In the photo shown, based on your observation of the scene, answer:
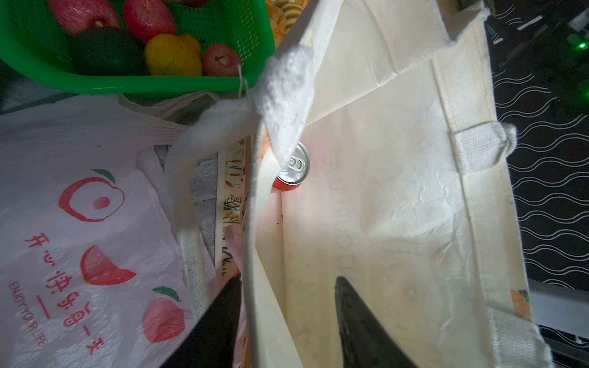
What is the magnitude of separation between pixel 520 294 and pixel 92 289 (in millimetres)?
419

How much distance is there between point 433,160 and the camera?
19.8 cm

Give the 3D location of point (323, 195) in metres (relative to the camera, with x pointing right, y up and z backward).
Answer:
(0.049, -0.030, -0.296)

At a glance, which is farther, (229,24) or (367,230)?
(229,24)

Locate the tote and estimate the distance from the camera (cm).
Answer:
(382, 190), 24.0 cm

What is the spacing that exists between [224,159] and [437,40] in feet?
0.940

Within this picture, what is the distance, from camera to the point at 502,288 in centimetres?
17.2

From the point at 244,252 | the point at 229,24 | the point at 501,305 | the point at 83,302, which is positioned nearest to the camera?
the point at 244,252

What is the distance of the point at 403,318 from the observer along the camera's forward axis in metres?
0.224

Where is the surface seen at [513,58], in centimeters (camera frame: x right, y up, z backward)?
(56.6, 26.9, -51.7)

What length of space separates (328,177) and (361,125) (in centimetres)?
8.1

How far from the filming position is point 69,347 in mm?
223

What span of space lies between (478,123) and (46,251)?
1.443ft

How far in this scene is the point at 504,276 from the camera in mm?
172

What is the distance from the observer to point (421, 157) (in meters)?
0.205

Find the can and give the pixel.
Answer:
(293, 169)

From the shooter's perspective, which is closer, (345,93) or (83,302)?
(345,93)

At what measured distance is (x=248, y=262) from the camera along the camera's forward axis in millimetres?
76

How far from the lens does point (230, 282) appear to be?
0.287 feet
